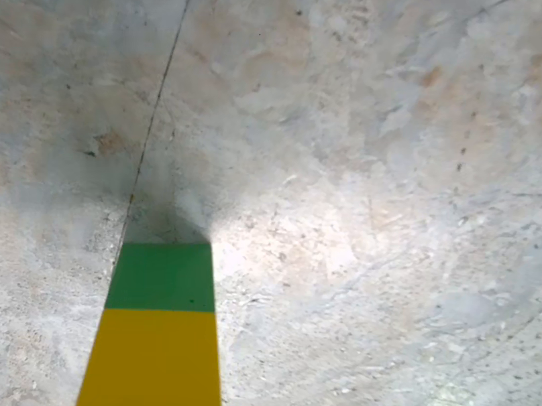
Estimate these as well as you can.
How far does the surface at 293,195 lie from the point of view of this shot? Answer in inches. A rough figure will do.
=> 6 in.
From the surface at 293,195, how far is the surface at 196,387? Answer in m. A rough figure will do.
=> 0.07 m.
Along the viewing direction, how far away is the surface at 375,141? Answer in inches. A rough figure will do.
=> 6 in.
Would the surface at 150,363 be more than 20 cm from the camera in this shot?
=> No.
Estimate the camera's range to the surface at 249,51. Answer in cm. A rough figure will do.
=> 14 cm.
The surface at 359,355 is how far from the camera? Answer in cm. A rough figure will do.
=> 18 cm.
